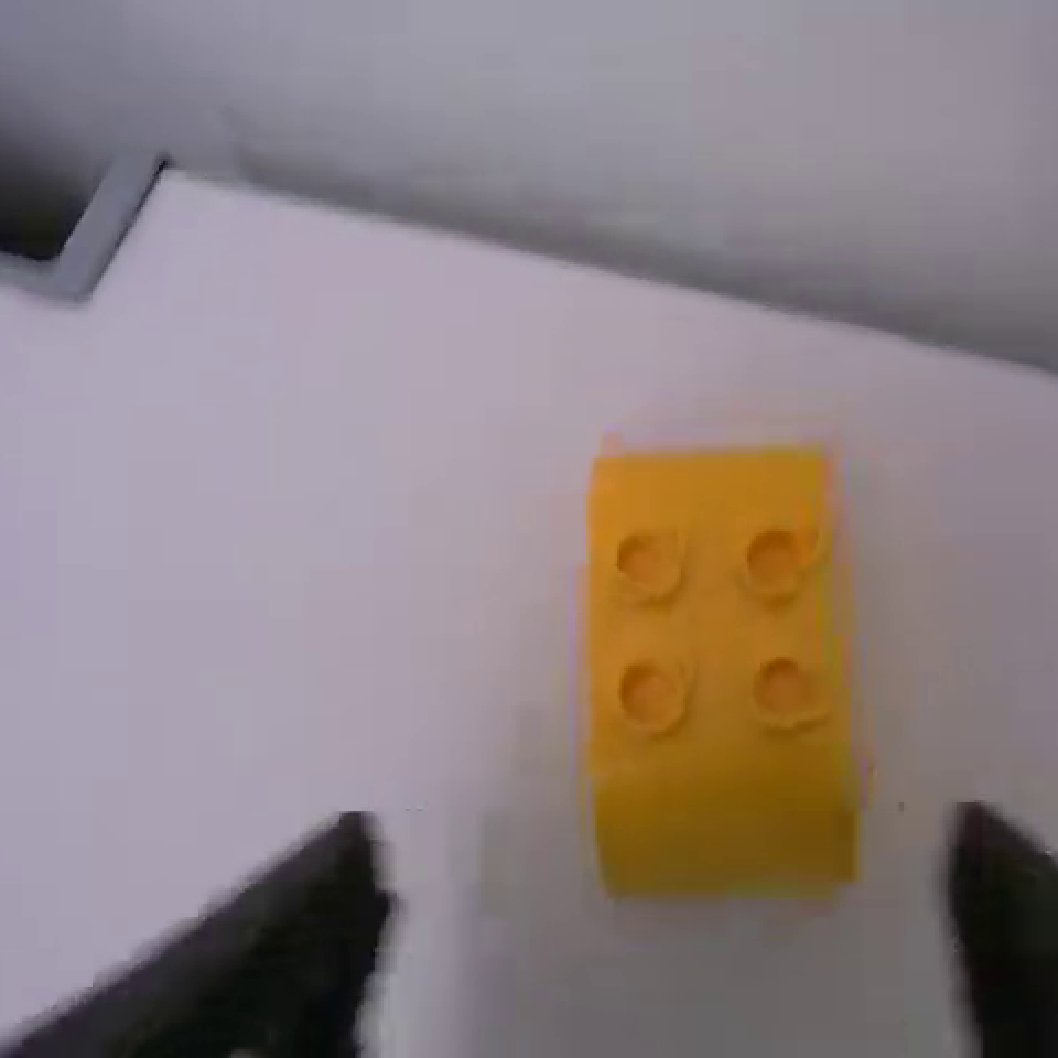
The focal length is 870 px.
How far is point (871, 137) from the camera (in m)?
0.138
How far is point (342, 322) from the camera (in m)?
0.151
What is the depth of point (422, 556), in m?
0.136
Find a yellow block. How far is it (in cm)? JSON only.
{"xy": [724, 772], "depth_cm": 10.3}
